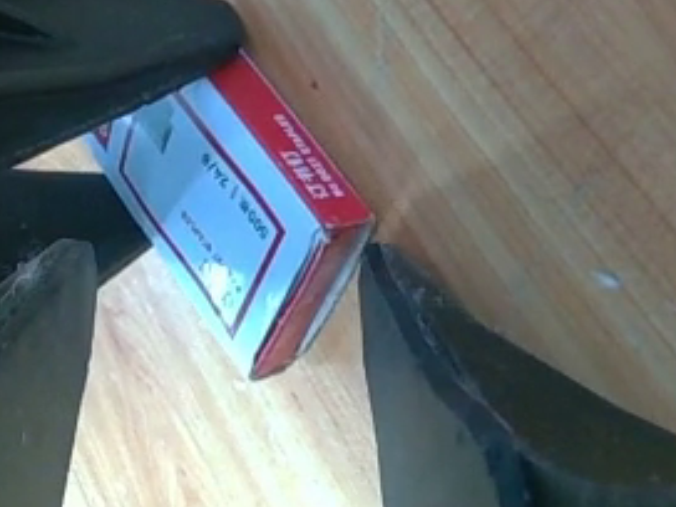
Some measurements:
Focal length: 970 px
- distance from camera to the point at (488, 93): 5.1 in
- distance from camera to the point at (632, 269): 4.8 in
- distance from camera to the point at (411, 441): 4.2 in
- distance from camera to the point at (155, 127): 6.6 in
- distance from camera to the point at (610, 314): 4.9 in
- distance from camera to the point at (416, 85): 5.5 in
